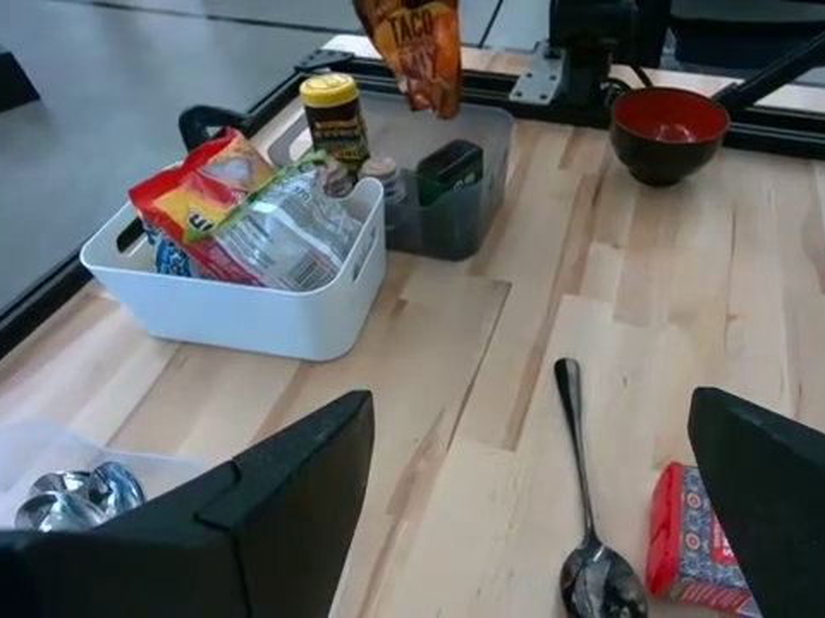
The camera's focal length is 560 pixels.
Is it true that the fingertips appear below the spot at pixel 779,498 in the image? No.
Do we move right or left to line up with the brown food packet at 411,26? Left, judging by the image.
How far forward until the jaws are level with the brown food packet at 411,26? Estimated 0.372 metres.
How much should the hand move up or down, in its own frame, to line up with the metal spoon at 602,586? Move the gripper 0.187 metres down.
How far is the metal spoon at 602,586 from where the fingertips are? 0.237 metres.
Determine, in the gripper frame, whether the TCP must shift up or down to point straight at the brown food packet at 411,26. Go up.
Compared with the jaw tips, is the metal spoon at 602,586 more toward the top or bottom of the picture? The metal spoon at 602,586 is closer to the bottom edge than the jaw tips.
